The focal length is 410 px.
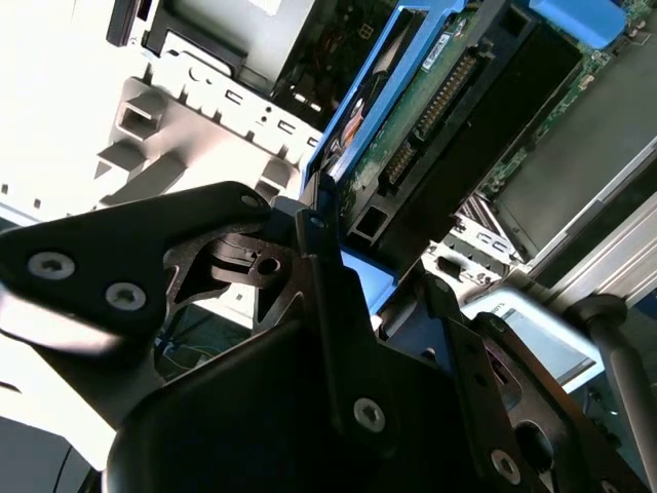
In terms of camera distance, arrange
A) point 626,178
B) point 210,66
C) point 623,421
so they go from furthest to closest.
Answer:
point 623,421 → point 626,178 → point 210,66

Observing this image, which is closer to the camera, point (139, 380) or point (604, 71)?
point (139, 380)

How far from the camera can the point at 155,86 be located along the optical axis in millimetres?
424

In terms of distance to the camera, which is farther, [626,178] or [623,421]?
[623,421]

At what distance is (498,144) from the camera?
11.2 centimetres

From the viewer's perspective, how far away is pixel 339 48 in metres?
0.38

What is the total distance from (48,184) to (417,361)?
0.55 meters

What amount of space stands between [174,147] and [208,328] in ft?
4.49

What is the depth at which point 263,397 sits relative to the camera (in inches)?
2.69

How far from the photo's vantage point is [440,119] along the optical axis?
0.375 feet

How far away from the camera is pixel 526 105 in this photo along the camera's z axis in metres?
0.11

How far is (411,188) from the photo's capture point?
0.400 feet

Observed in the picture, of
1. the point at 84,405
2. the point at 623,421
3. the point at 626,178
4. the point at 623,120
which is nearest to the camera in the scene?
the point at 84,405

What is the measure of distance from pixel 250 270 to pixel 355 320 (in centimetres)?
3.8

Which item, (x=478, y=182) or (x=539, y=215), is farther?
(x=539, y=215)

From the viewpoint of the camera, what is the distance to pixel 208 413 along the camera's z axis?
62mm

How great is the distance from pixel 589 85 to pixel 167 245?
44.6cm

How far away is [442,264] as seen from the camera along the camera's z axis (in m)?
0.36

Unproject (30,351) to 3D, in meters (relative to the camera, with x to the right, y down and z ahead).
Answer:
(-0.046, 0.017, 0.063)

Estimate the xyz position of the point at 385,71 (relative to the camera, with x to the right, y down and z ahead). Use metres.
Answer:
(0.026, -0.077, 0.180)

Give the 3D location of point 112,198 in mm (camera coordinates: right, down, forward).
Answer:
(-184, -39, 346)

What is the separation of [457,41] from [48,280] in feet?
0.38

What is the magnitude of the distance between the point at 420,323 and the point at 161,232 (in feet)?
0.24
